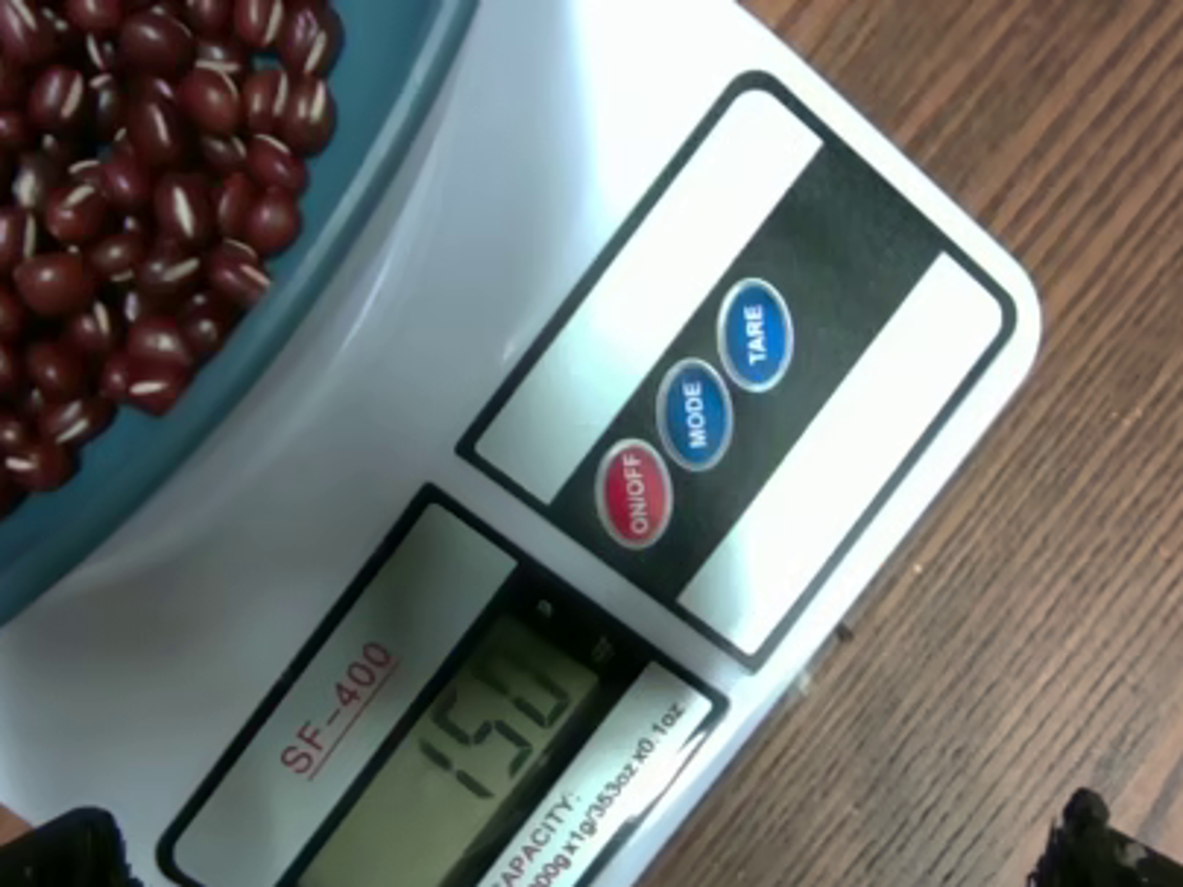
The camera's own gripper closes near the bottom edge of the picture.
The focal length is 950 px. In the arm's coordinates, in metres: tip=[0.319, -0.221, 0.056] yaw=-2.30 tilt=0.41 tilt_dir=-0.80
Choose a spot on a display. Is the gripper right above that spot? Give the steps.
Display: pixel (458, 771)
Going straight down, the gripper lands at: (587, 741)
Offset right in the picture ~ -0.019 m
Offset up in the picture ~ -0.004 m
Picture right, in the arm's axes = (cos(yaw), sin(yaw)) = (cos(-2.30), sin(-2.30)) = (-0.666, -0.746)
Picture up, in the arm's axes = (-sin(yaw), cos(yaw)) = (0.746, -0.666)
Move = offset right * picture right + offset up * picture up = -0.019 * (-0.666, -0.746) + (-0.004) * (0.746, -0.666) = (0.010, 0.017) m
New position = tip + move = (0.319, -0.221) + (0.010, 0.017) = (0.329, -0.204) m
Distance to move = sqrt(0.010**2 + 0.017**2) = 0.01972 m
Lined up (within 0.02 m)? 0.01972 < 0.02, so yes
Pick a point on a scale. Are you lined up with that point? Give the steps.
Scale: pixel (405, 671)
Going straight down, the gripper lands at: (587, 741)
Offset right in the picture ~ -0.026 m
Offset up in the picture ~ 0.011 m
Picture right, in the arm's axes = (cos(yaw), sin(yaw)) = (cos(-2.30), sin(-2.30)) = (-0.666, -0.746)
Picture up, in the arm's axes = (-sin(yaw), cos(yaw)) = (0.746, -0.666)
Move = offset right * picture right + offset up * picture up = -0.026 * (-0.666, -0.746) + 0.011 * (0.746, -0.666) = (0.026, 0.012) m
New position = tip + move = (0.319, -0.221) + (0.026, 0.012) = (0.345, -0.209) m
Distance to move = sqrt(0.026**2 + 0.012**2) = 0.029 m
Lined up (within 0.02 m)? 0.029 >= 0.02, so no
